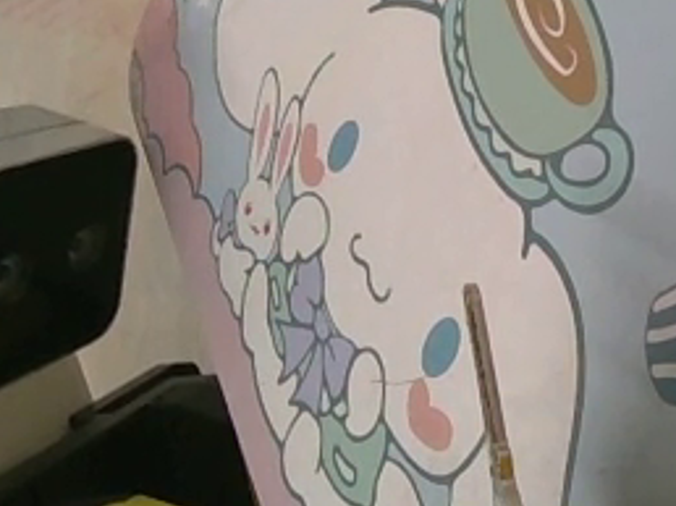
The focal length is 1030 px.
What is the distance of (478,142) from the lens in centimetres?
12.2

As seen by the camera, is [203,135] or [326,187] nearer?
[326,187]

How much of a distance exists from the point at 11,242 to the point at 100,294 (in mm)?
30

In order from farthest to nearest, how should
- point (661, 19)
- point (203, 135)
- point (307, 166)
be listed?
point (203, 135) > point (307, 166) > point (661, 19)

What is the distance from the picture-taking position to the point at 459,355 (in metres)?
0.12

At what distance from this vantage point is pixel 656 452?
9.8cm

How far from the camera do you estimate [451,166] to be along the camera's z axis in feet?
0.41

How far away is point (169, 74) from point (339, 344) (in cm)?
7.5

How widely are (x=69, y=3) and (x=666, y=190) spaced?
418 mm

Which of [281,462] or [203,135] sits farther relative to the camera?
[203,135]

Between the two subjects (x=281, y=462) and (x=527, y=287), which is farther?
(x=281, y=462)

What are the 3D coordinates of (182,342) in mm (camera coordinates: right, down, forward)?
(-49, 28, 347)

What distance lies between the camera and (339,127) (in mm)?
145

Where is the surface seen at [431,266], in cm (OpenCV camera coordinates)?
(1.2, 0.2, 12.6)

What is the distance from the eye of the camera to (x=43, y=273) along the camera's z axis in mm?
193

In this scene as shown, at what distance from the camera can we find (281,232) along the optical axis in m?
0.15

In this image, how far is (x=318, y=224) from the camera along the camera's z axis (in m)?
0.15

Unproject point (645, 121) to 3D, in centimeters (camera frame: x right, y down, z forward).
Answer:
(3.1, -1.3, 10.1)

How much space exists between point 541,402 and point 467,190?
0.090ft

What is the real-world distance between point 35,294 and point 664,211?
12.7 cm

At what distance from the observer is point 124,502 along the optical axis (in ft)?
0.60

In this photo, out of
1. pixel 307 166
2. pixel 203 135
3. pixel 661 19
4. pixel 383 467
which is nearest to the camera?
pixel 661 19

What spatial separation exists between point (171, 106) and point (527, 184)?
3.66 inches
